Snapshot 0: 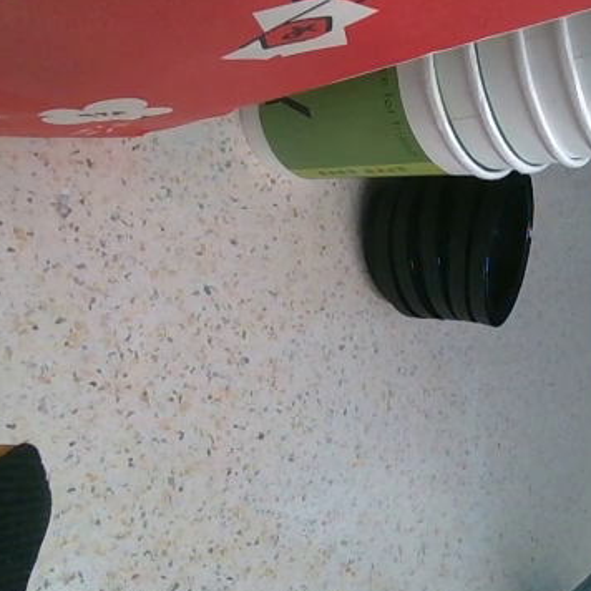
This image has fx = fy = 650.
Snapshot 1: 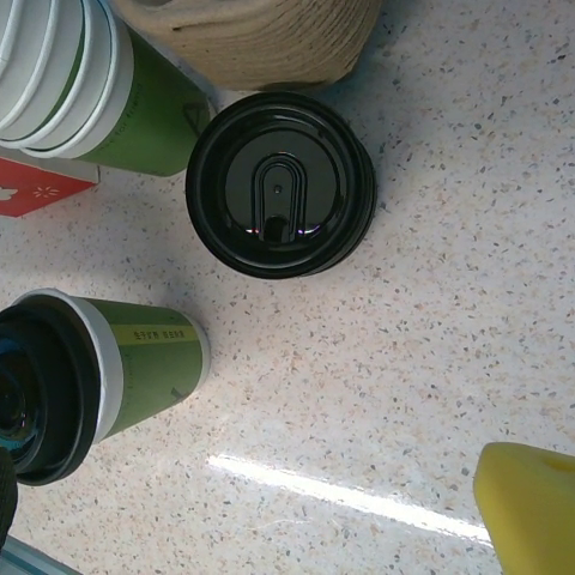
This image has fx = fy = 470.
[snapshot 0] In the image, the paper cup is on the right.
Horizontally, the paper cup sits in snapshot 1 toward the left.
